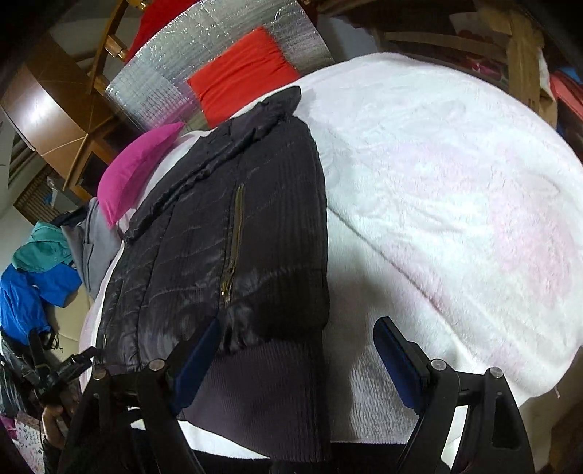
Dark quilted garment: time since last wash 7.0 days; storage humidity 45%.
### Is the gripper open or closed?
It's open.

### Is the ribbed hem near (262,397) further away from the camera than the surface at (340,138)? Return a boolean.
false

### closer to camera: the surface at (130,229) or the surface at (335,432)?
Should be the surface at (335,432).

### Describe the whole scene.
A dark quilted jacket or vest with a zipped pocket lies on a white cloth-covered surface, with black gripper fingers near the bottom of the view. Red and pink cushion-like items and a shiny silver surface are behind it. Blue, teal and grey fabrics are piled on the left, and wooden furniture is visible in the background.

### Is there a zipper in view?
Yes, there is.

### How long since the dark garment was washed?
The dark garment was last washed 7.0 days ago.

